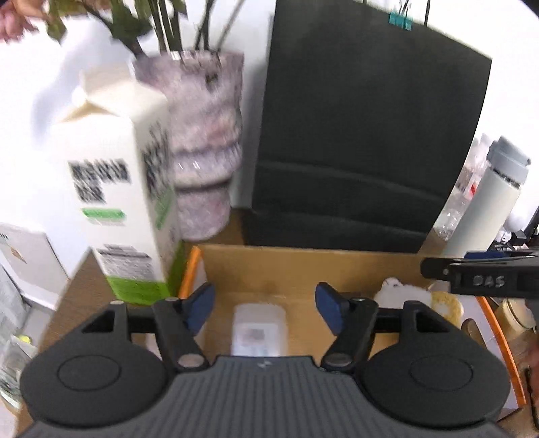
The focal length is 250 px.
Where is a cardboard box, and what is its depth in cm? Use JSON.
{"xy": [303, 266], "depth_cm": 25.2}
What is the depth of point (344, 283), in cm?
27.3
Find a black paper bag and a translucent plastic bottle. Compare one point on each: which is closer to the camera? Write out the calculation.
Black paper bag: at (363, 134), depth ≈ 24.3 cm
Translucent plastic bottle: at (258, 333), depth ≈ 17.3 cm
Depths: 17.3 < 24.3
Closer to the camera: translucent plastic bottle
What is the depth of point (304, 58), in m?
0.20
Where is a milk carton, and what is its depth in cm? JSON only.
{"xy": [117, 189], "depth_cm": 15.4}
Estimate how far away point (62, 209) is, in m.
0.45
